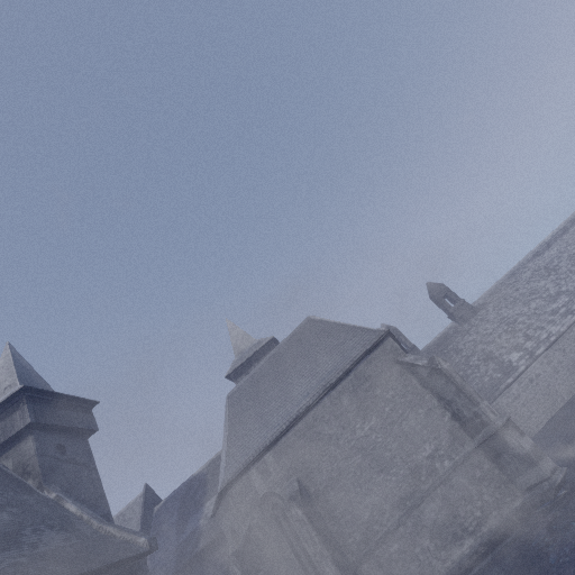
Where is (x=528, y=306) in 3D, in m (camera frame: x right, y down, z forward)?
(18.95, 1.46, 26.84)

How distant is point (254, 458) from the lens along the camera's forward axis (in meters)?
16.3

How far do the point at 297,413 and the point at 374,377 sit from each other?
3773 mm

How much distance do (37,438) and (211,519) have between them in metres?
10.6

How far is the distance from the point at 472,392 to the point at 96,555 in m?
13.0

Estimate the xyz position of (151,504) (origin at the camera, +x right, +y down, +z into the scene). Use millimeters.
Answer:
(-9005, 14585, 26031)

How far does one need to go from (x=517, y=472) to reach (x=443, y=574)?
14.0 ft

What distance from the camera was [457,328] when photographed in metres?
30.6

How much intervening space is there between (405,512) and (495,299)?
75.7ft

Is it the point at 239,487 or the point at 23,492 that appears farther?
the point at 239,487

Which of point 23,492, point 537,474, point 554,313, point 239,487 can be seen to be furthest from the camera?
point 554,313

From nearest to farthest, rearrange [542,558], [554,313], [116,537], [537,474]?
[542,558] → [537,474] → [116,537] → [554,313]

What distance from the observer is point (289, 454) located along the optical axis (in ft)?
52.2

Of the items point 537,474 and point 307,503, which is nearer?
point 537,474

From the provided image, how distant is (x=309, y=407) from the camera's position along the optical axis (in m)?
15.9

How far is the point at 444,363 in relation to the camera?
13.5 metres

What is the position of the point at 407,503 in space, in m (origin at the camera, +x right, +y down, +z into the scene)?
(4.49, 7.96, 13.47)

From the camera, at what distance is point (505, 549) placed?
11.4 meters

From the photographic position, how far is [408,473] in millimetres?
13721

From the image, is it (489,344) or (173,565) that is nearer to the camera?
(173,565)

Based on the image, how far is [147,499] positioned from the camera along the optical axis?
2614 cm

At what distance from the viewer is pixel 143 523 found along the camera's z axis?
79.4 ft

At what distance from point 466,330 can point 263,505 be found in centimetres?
2185
